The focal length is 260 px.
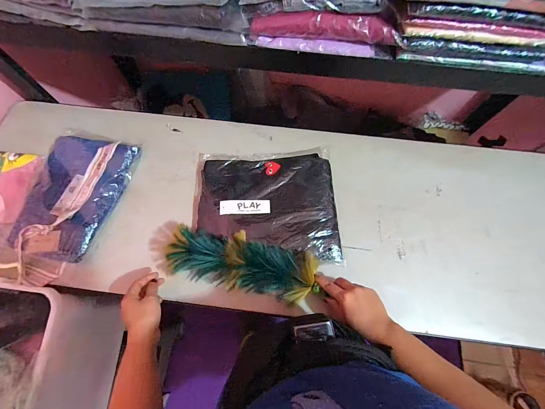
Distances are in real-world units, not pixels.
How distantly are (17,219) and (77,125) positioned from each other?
0.25 metres

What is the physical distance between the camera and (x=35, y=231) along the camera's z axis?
20.59 inches

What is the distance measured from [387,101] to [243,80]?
57.9 centimetres

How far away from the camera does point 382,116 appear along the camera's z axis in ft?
3.45

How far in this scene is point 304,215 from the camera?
0.55 metres

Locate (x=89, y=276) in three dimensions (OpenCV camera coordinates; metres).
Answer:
(-0.390, 0.153, 0.550)

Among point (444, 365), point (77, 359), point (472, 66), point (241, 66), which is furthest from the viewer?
point (241, 66)

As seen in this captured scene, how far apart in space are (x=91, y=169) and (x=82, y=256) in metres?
0.20

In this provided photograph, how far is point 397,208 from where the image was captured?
66.4cm

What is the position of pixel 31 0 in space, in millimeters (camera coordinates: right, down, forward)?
(-417, -353, 448)

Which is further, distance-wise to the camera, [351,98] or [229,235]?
[351,98]

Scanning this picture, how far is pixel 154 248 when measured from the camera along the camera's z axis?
566 mm

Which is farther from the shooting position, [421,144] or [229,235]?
[421,144]

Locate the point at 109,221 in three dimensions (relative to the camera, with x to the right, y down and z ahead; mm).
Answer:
(-365, 39, 577)

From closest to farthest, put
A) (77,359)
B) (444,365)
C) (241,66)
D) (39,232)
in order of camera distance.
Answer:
(444,365)
(39,232)
(77,359)
(241,66)

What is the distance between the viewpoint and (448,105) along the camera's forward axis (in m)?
1.06

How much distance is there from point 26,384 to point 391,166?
33.25 inches

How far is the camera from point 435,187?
610 mm

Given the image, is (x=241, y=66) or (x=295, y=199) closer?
(x=295, y=199)

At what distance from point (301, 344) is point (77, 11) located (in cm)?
65.7

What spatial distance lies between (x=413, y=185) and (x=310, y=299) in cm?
37.1

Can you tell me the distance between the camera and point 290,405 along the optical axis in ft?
0.81

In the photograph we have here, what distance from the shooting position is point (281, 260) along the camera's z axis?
1.614 ft
